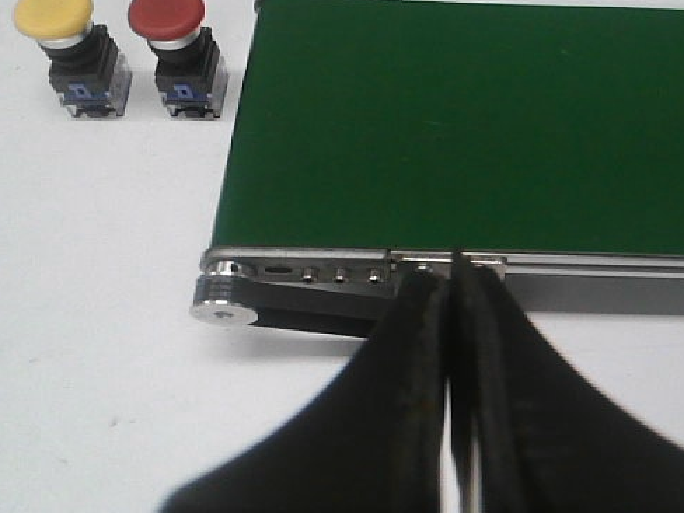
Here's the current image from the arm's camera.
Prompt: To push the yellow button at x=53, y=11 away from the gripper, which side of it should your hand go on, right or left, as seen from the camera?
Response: Right.

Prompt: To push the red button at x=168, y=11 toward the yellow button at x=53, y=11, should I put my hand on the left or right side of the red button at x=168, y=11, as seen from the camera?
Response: Right.

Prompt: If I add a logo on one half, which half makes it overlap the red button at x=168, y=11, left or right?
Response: Left.

